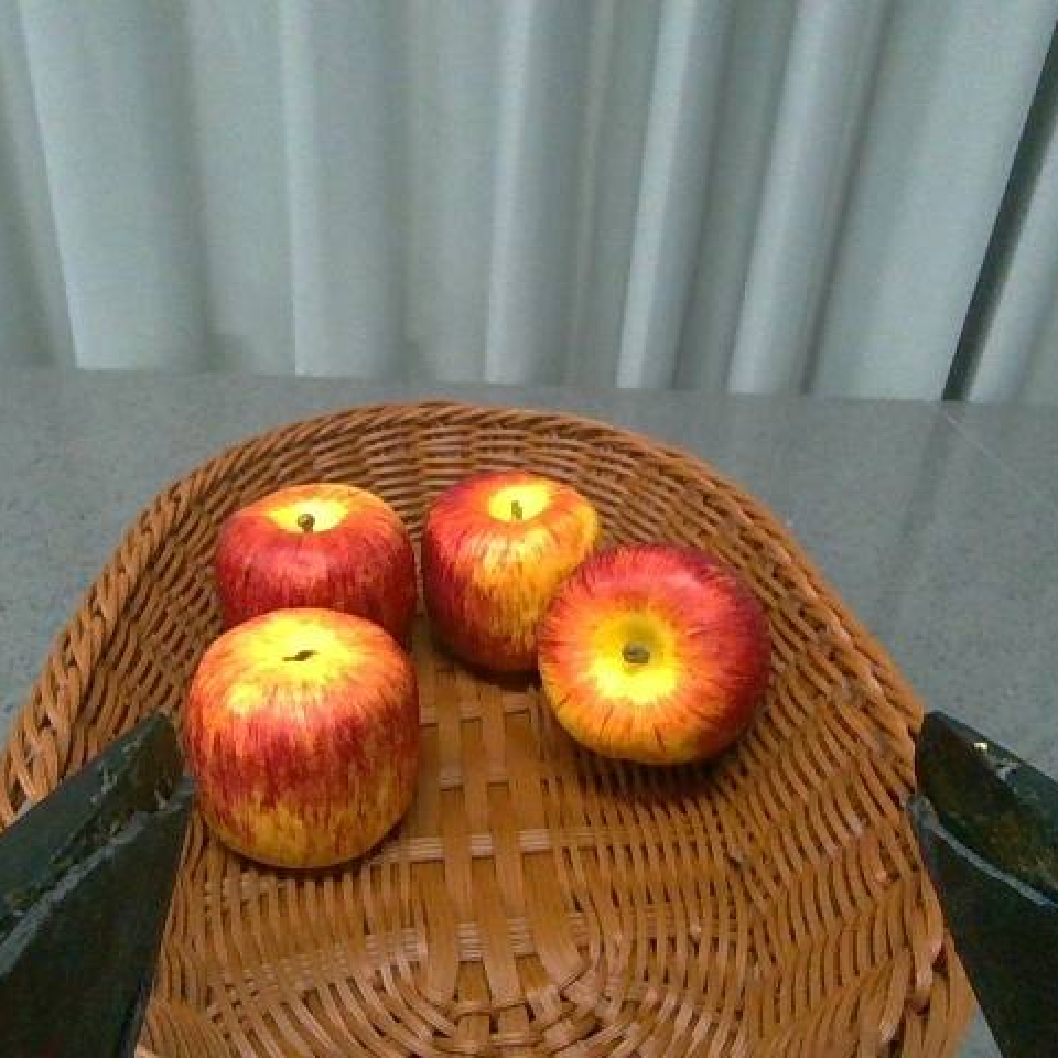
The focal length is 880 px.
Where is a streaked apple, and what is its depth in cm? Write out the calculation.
Location: (653, 638)
Opposite edges: (538, 653), (770, 653)
Apparent size = 770 − 538 = 232 px
Physical size ≈ 6.9 cm
Depth = focal length × physical size / apparent size = 880 × 6.9 / 232 = 26.2 cm
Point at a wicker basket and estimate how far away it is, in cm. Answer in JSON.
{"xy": [565, 902], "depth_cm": 25.1}
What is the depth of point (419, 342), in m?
0.69
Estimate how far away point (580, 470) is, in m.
0.41
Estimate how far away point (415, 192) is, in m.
0.63
